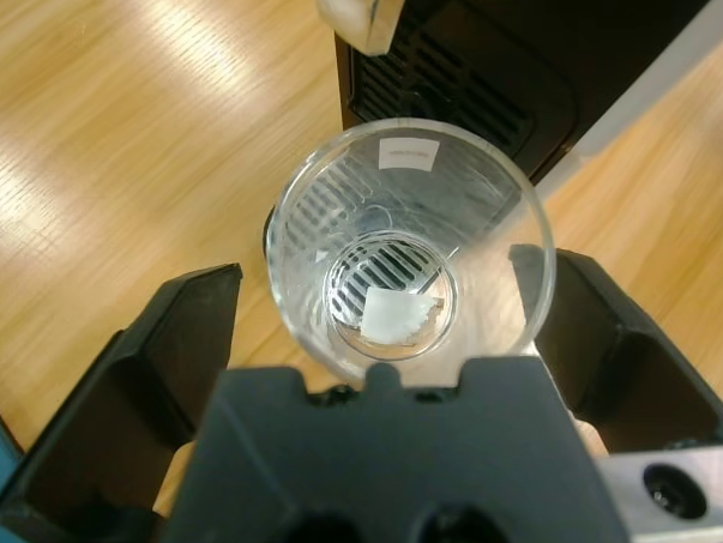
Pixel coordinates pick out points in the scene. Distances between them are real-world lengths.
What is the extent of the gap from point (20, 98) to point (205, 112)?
0.381 ft

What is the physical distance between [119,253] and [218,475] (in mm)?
195

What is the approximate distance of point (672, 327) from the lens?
191 mm

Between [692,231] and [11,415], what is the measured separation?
0.389 m

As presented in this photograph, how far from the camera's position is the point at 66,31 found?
0.236 metres

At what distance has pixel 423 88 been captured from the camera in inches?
4.59

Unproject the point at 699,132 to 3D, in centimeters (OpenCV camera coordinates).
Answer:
(22.0, -9.1, 22.4)

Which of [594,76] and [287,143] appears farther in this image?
[287,143]

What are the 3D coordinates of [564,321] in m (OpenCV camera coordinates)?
(0.052, 0.013, 0.089)

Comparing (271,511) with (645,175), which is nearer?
(271,511)

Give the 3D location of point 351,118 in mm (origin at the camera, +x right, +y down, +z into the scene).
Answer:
(-4, -69, 165)

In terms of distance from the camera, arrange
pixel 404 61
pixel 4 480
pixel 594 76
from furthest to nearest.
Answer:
pixel 4 480 > pixel 404 61 > pixel 594 76

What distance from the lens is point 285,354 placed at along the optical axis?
18.6 cm

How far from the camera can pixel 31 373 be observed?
18.1cm

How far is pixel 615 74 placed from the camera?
7.1cm

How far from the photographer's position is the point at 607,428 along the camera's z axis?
0.077 m

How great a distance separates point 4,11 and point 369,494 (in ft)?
1.240

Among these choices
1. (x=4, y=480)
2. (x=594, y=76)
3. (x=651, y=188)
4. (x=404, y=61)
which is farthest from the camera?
(x=651, y=188)

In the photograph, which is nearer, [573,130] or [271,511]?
[271,511]

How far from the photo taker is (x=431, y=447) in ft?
0.145

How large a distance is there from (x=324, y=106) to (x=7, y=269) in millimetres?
198

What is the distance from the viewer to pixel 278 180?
0.210 m

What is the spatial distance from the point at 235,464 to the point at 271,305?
0.495 ft
